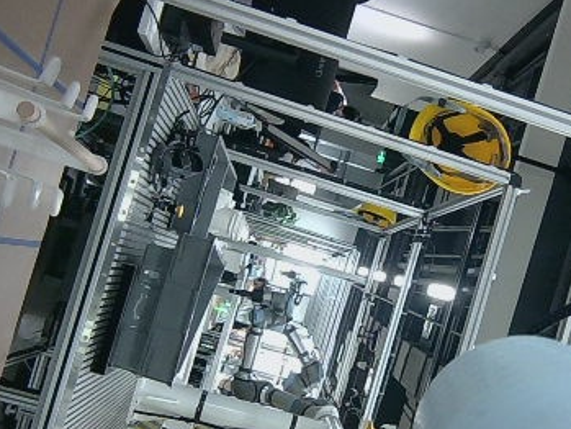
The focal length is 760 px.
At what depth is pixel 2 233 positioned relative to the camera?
111.9cm

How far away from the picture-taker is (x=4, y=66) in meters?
0.975

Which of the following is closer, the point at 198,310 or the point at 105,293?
the point at 105,293

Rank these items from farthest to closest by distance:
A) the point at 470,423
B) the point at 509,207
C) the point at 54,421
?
the point at 509,207 > the point at 54,421 > the point at 470,423

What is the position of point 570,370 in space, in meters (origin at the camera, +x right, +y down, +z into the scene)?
(0.061, 0.033, 0.156)

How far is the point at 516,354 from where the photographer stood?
18.0 centimetres

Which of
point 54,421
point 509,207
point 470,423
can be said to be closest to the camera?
point 470,423

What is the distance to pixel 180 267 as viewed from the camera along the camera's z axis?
202.1 centimetres

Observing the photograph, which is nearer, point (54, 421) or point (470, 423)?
point (470, 423)

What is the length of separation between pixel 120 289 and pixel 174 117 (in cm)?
49.2

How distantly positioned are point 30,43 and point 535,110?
808 millimetres

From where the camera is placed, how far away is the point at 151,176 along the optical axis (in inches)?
80.11

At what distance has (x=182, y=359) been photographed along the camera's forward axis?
199.4cm

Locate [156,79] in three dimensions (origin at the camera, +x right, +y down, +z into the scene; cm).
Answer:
(-30.8, -32.2, 191.5)

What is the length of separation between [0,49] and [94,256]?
3.054 feet

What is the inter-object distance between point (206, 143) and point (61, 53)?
1332 mm

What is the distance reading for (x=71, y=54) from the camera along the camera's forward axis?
1194mm

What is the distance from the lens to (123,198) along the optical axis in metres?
1.857

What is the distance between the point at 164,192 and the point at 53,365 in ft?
1.967

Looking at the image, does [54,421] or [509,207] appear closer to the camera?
[54,421]

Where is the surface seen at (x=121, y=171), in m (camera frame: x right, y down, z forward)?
(-0.383, -0.099, 1.859)

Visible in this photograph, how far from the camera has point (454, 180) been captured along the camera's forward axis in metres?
2.069

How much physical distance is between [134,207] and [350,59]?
2.813ft
